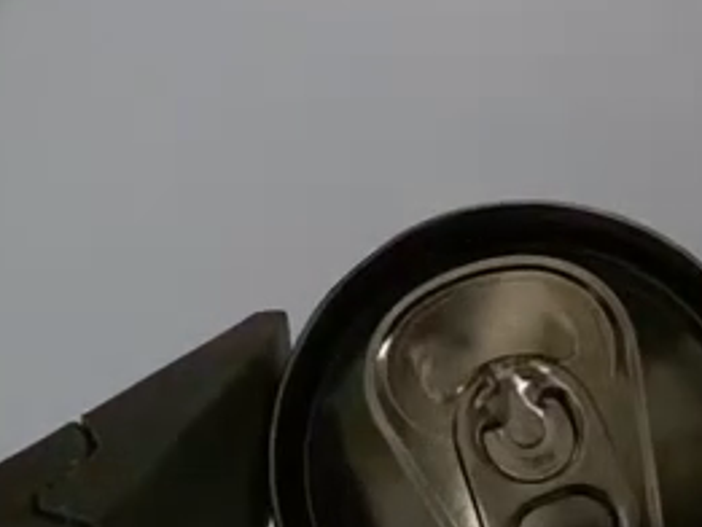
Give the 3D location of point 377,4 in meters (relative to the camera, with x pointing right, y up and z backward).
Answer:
(0.010, 0.099, -0.326)

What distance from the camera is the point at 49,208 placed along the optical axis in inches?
12.24

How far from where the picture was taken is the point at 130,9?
1.114 feet

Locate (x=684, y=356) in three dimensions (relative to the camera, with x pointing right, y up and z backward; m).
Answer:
(0.038, -0.011, -0.098)

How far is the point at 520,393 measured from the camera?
0.098m

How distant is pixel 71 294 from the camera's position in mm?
296

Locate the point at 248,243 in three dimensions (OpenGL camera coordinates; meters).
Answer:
(-0.033, 0.007, -0.295)

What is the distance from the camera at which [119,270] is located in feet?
0.976

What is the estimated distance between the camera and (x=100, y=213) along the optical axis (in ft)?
1.007

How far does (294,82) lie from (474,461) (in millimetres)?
239

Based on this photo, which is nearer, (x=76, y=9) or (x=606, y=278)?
(x=606, y=278)

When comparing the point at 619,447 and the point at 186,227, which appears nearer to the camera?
the point at 619,447

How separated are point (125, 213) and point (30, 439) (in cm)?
7.8

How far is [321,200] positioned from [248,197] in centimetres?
2.5

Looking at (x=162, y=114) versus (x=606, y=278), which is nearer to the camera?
(x=606, y=278)

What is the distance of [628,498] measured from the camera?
93mm

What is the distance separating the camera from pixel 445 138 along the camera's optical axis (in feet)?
0.982

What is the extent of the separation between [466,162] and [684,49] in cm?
9.2

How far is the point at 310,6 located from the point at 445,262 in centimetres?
24.8

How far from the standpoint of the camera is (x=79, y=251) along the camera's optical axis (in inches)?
11.89

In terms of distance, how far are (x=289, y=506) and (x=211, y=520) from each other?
0.016 meters
